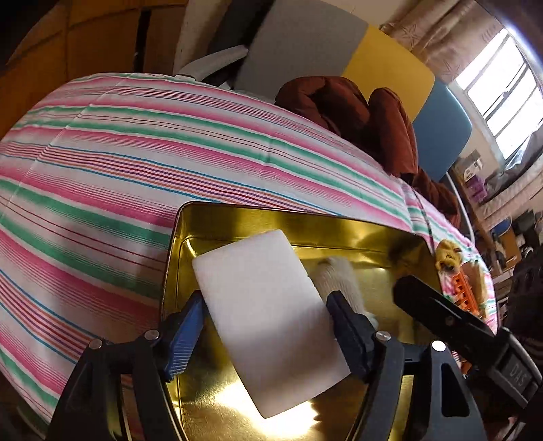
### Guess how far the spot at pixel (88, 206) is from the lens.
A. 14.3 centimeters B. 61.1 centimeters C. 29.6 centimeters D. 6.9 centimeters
A.

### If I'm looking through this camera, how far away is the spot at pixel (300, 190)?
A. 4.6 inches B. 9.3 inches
B.

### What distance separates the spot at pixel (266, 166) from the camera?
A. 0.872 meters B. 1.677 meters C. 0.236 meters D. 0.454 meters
C.

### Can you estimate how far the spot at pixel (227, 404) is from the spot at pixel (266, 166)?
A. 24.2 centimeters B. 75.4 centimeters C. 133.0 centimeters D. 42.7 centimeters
A.

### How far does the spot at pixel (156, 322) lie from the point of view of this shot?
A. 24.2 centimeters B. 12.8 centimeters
B.

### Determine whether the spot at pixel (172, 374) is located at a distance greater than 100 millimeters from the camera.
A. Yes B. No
B.

